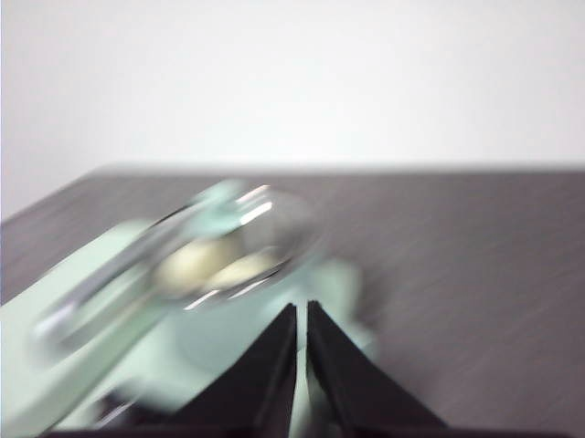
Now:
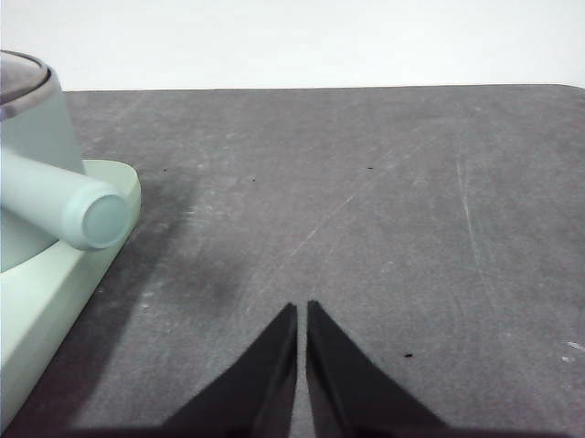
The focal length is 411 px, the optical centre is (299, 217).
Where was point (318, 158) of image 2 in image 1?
[510, 257]
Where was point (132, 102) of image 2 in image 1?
[335, 184]
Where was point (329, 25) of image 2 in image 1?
[523, 113]
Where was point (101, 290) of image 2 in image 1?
hidden
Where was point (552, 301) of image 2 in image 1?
out of view
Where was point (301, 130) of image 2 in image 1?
[490, 221]
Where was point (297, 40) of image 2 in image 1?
[488, 128]
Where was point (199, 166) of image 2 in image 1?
[396, 257]
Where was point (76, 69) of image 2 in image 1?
[293, 154]
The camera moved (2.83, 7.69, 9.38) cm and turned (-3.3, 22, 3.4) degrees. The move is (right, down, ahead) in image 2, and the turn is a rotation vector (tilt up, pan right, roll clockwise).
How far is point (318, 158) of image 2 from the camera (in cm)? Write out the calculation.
Same point in image 1: (510, 257)
Lens distortion: small
Without the rotation = (510, 257) rotated by (3.3, -22, -3.4) degrees = (337, 223)
Parallax in y = 223 - 158 = 65 px
Pixels from centre = 223 - 217 = 6 px
Depth = (focal length * move down - pixels from centre * move ahead) / parallax = (411 * 7.69 - 6 * 9.38) / 65 = (3160.59 - 56.28) / 65 = 3104.31 / 65 = 47.8 cm
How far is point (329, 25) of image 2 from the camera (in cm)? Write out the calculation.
Same point in image 1: (523, 113)
Lens distortion: small
Without the rotation = (523, 113) rotated by (3.3, -22, -3.4) degrees = (342, 93)
Parallax in y = 93 - 25 = 68 px
Pixels from centre = 93 - 217 = -124 px
Depth = (focal length * move down - pixels from centre * move ahead) / parallax = (411 * 7.69 - (-124) * 9.38) / 68 = (3160.59 - (-1163.12)) / 68 = 4323.71 / 68 = 63.6 cm
